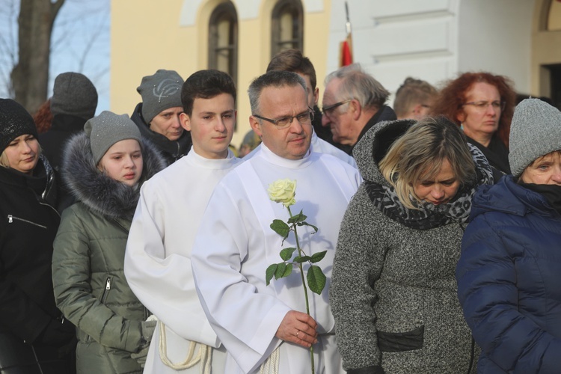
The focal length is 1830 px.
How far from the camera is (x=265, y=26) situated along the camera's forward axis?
23.5 m

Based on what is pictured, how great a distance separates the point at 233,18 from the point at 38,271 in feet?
50.8

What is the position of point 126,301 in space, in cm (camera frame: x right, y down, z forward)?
(-78, 59, 935)

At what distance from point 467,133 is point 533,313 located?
166 inches

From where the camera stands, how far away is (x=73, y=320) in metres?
9.11

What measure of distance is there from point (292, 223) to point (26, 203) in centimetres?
279

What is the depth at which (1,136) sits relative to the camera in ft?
32.4

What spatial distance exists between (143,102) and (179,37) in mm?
13531

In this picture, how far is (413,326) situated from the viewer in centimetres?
686

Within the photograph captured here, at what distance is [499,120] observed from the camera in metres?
10.3

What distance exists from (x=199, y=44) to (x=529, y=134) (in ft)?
60.2

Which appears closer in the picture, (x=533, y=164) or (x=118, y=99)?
(x=533, y=164)

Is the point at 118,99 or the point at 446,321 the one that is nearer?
the point at 446,321

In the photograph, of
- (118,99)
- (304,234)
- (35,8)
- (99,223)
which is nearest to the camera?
(304,234)

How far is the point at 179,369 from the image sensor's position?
27.8ft

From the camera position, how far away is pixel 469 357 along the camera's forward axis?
6.92m

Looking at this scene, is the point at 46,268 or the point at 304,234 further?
the point at 46,268

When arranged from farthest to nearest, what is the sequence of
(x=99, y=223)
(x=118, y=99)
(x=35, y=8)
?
1. (x=35, y=8)
2. (x=118, y=99)
3. (x=99, y=223)

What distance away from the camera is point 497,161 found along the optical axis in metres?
9.74

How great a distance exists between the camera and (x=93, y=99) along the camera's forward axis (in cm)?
1230

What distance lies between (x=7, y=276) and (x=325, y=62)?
40.6 feet

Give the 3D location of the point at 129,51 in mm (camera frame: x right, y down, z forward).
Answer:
(-2098, -1870, 25375)

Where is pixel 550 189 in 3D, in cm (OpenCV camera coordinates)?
(94, 1, 637)
